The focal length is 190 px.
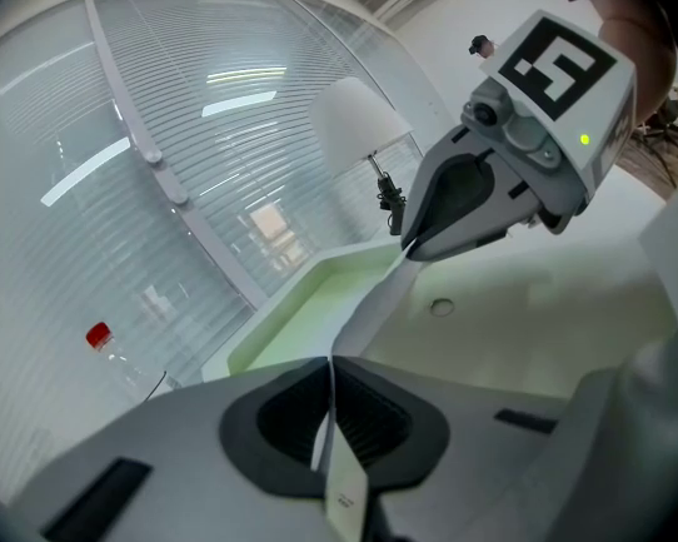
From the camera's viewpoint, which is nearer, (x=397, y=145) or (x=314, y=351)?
(x=314, y=351)

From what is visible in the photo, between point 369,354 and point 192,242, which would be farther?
point 192,242

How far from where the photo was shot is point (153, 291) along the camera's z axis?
9.21 inches

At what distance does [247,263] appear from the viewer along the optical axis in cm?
34.3

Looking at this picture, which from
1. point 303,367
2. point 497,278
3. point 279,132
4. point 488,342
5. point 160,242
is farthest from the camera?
point 279,132

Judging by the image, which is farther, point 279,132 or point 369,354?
point 279,132

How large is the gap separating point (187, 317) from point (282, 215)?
27.9 centimetres

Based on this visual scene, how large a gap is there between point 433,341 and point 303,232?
1.150 feet

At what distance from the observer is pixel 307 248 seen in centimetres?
43.1

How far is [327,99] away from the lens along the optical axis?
28.1 cm

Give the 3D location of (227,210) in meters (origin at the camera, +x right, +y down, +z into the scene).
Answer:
(-0.218, -0.118, 0.323)

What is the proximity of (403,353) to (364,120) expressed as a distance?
0.366 meters

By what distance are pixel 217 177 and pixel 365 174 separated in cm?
45.1

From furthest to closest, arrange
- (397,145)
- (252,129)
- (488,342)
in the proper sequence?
1. (397,145)
2. (252,129)
3. (488,342)

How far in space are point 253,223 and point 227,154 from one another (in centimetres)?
16.5

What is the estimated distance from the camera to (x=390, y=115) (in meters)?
0.288

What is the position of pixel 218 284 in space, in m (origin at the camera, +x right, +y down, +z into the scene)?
(-0.220, 0.026, 0.306)

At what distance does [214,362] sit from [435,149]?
359 mm

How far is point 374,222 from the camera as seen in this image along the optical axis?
1.925ft

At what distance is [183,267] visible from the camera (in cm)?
26.9

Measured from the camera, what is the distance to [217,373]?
0.647 feet

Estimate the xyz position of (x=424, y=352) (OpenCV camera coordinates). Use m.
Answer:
(0.082, 0.078, 0.165)

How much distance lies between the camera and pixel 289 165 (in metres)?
0.415
